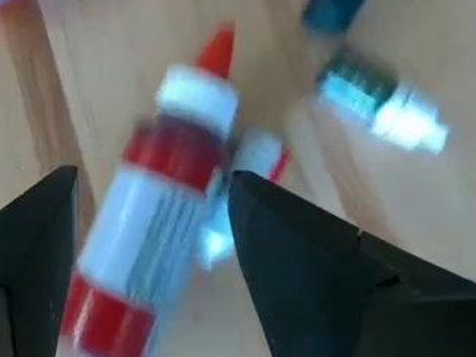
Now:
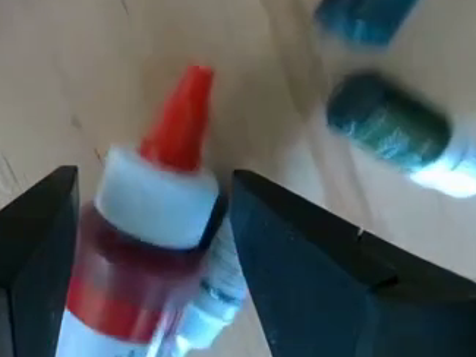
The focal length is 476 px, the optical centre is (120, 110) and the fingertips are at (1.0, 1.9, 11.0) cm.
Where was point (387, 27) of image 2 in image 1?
[344, 14]
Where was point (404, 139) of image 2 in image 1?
[363, 84]
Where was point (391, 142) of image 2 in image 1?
[356, 89]
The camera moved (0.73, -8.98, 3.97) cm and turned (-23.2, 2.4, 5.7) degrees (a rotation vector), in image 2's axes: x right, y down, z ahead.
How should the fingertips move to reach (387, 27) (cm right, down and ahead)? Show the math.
Match in image 1: (344, 14)
Lens distortion: small
Without the rotation = (344, 14) rotated by (23.2, -2.4, -5.7) degrees = (339, -241)
Shift in y = -241 - 27 = -268 px
Pixels from centre = -241 - 110 = -351 px
Depth = (focal length · move down - pixels from centre · move ahead) / shift = (476 · (-8.98) - (-351) · 3.97) / (-268) = (-4274.48 - (-1393.47)) / (-268) = -2881.01 / (-268) = 10.8 cm
Right of the camera = (x - centre x) · depth / focal length = (387 - 120) · 10.8 / 476 = 6.1 cm
Down from the camera = (y - centre y) · depth / focal length = (27 - 110) · 10.8 / 476 = -1.9 cm
Offset = (right, down, depth) - fingertips = (6.1, -1.9, 10.8) - (1.0, 1.9, 11.0) = (5.1, -3.8, -0.2) cm
Is that point where the fingertips would close? no
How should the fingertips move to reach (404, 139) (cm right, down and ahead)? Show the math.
Match in image 1: (363, 84)
Lens distortion: small
Without the rotation = (363, 84) rotated by (23.2, -2.4, -5.7) degrees = (352, -149)
Shift in y = -149 - 139 = -288 px
Pixels from centre = -149 - 110 = -259 px
Depth = (focal length · move down - pixels from centre · move ahead) / shift = (476 · (-8.98) - (-259) · 3.97) / (-288) = (-4274.48 - (-1028.23)) / (-288) = -3246.25 / (-288) = 11.3 cm
Right of the camera = (x - centre x) · depth / focal length = (404 - 120) · 11.3 / 476 = 6.7 cm
Down from the camera = (y - centre y) · depth / focal length = (139 - 110) · 11.3 / 476 = 0.7 cm
Offset = (right, down, depth) - fingertips = (6.7, 0.7, 11.3) - (1.0, 1.9, 11.0) = (5.7, -1.2, 0.3) cm
Is that point where the fingertips would close? no
